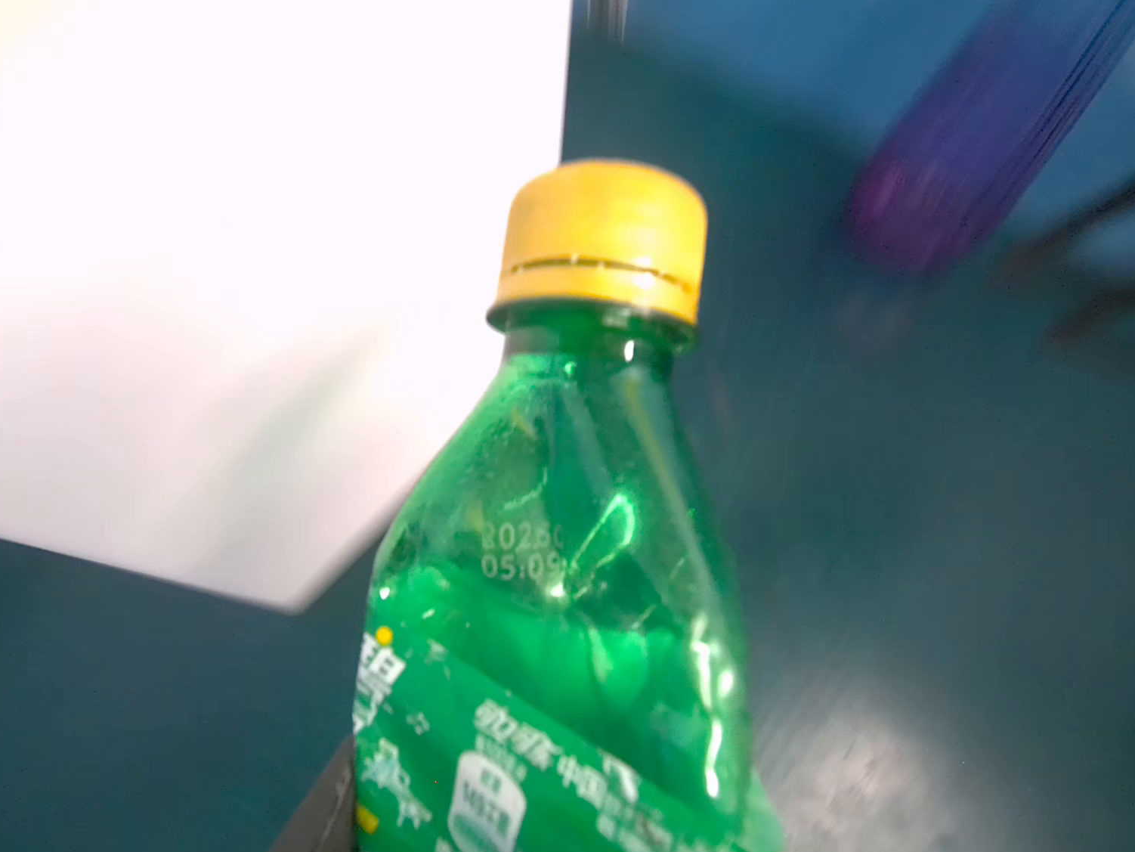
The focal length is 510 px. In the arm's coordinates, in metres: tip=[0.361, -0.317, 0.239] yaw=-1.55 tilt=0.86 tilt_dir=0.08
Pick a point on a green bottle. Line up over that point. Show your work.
Green bottle: pixel (629, 772)
Spot straight below the gripper: (524, 699)
Gap right in the image: about 0.019 m
Gap up in the image: about 0.001 m
Image right, in the arm's axes = (cos(yaw), sin(yaw)) = (cos(-1.55), sin(-1.55)) = (0.021, -1.000)
Image up, in the arm's axes = (-sin(yaw), cos(yaw)) = (1.000, 0.021)
Move = gap right * image right + gap up * image up = 0.019 * (0.021, -1.000) + 0.001 * (1.000, 0.021) = (0.001, -0.019) m
Target = tip + move = (0.361, -0.317) + (0.001, -0.019) = (0.362, -0.336) m
Distance to move = sqrt(0.001^2 + (-0.019)^2) = 0.019 m
Lined up to begin with (within 0.02 m)? 0.019 < 0.02, so yes
